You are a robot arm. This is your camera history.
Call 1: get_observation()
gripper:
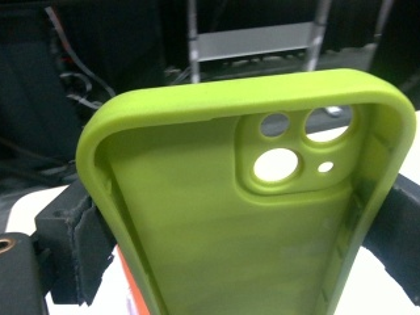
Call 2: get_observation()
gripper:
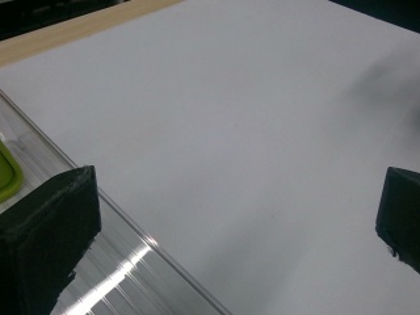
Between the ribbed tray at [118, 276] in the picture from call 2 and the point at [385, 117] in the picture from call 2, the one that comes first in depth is the ribbed tray at [118, 276] in the picture from call 2.
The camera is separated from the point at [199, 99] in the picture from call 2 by thirty-one centimetres.
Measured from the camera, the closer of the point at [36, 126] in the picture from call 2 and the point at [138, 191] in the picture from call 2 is the point at [138, 191] in the picture from call 2.
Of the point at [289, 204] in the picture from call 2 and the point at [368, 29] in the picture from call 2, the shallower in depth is the point at [289, 204] in the picture from call 2.
